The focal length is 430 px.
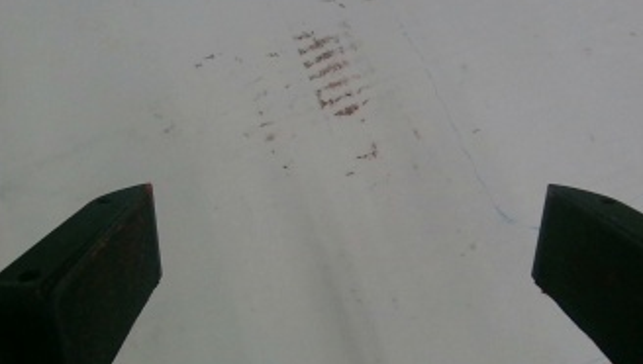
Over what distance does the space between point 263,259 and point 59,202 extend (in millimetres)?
137

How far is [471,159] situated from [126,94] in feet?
0.776

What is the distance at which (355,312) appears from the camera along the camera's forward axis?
248 millimetres

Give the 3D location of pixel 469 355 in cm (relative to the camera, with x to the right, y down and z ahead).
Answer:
(8.3, 9.7, 24.2)

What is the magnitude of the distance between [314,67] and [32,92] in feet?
0.654

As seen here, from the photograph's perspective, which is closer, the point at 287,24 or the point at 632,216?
the point at 632,216

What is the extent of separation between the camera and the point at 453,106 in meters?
0.289

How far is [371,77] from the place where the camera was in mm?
295

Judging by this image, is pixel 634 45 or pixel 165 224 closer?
pixel 165 224

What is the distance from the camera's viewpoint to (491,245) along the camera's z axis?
261 mm

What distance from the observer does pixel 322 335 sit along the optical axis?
9.60 inches

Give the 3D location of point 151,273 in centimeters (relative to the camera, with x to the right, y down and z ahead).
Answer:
(-3.7, 2.0, 9.3)

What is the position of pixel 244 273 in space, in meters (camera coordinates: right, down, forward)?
(-0.046, 0.054, 0.254)

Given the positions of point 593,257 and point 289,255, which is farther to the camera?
point 289,255

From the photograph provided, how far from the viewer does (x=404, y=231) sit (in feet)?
0.862

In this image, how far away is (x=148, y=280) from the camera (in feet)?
0.296

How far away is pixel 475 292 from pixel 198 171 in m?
0.185

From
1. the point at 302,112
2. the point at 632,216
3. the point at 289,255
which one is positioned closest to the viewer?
the point at 632,216

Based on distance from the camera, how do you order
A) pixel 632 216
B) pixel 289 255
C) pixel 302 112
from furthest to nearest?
pixel 302 112 > pixel 289 255 > pixel 632 216

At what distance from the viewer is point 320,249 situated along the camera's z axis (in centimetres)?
25.9

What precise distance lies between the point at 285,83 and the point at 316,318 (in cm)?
15.6

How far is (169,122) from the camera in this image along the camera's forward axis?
0.283m

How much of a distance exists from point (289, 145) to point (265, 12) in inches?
4.23
